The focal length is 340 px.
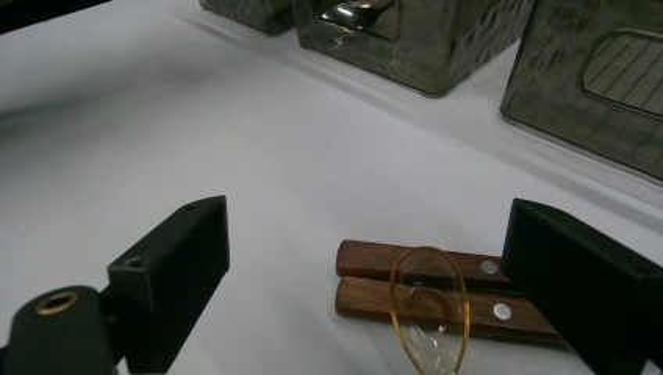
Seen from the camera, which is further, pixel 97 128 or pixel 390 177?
pixel 97 128

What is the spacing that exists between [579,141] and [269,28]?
10.65 inches

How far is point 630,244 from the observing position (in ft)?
0.470

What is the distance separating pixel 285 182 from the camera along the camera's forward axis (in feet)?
0.638

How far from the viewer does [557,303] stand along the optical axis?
0.247 ft

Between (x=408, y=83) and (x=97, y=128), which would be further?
(x=97, y=128)

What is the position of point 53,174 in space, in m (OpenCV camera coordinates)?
(-0.186, -0.009, 0.226)

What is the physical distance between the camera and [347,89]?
9.79 inches

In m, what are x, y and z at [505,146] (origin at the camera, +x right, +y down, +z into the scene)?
(0.099, -0.023, 0.191)

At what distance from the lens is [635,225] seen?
14.9 cm

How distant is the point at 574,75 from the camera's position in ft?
0.534

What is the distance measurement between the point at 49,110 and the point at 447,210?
1.077ft

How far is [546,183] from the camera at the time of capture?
0.170 m

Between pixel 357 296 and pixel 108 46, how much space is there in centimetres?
39.1

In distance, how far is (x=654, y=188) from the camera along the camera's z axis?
16.1cm

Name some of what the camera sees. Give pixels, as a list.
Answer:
- clear amber plastic spoon [429,307]

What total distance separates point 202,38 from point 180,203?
0.747ft

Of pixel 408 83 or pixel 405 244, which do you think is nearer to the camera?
pixel 405 244
